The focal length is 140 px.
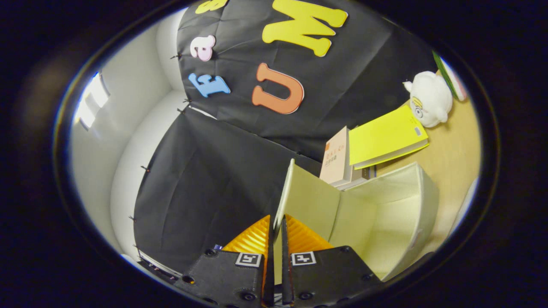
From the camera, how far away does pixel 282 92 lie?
2.113 feet

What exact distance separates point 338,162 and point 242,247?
487 millimetres

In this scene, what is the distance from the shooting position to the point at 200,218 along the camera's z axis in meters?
0.697

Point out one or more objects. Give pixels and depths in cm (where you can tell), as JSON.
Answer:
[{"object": "wooden tabletop", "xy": [454, 145]}, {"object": "yellow book", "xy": [385, 137], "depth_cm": 32.6}, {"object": "white plush toy", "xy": [430, 102]}, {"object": "pale book", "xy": [336, 158], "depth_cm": 52.0}]

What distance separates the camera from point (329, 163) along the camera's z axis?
1.863 feet

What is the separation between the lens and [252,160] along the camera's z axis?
3.011 ft

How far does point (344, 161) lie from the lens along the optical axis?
45.0 centimetres

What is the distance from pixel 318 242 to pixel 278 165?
861mm

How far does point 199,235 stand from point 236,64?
1.203m

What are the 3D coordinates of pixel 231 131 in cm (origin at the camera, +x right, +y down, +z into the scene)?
(-34.3, -21.5, 96.0)

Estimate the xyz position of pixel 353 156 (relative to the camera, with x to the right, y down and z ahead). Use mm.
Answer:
(250, -4, 407)

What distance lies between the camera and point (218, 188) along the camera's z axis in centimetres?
80.9

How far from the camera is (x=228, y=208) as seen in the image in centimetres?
77.9

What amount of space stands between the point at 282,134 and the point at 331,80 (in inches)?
20.76

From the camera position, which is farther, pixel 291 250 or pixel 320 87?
pixel 320 87

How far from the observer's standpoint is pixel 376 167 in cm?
39.6

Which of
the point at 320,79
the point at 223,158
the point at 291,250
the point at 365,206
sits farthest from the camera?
the point at 223,158

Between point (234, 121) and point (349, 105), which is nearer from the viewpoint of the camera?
point (349, 105)
